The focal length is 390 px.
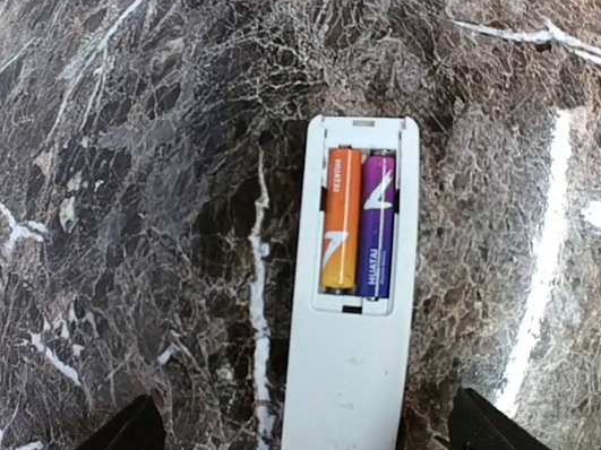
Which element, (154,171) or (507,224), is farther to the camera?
(154,171)

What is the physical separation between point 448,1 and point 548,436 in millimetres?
178

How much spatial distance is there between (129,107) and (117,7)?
0.236ft

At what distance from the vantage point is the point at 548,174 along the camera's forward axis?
0.12 meters

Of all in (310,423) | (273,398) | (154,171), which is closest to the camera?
(310,423)

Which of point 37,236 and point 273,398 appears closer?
point 273,398

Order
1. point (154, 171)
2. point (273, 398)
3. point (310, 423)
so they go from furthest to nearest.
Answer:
point (154, 171) → point (273, 398) → point (310, 423)

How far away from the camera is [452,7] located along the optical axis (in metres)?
0.14

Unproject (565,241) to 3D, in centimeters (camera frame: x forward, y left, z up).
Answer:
(11.8, -9.5, -0.7)

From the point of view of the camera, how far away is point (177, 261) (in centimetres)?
14.6

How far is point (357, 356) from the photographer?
0.11 metres

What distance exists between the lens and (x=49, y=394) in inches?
5.95

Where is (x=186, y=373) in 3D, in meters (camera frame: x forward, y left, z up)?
(0.139, 0.044, -0.058)

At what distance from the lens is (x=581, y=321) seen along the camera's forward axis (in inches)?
4.42

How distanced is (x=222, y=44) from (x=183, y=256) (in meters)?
0.09

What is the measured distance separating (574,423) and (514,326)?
1.95 inches

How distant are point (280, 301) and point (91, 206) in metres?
0.10

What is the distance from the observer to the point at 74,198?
0.16 metres

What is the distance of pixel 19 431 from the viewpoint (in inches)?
6.02

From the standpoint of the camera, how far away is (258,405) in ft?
0.43

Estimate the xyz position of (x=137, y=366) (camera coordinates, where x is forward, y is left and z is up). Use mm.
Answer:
(143, 67, -59)

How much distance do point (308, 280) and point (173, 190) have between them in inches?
2.78

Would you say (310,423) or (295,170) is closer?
(310,423)
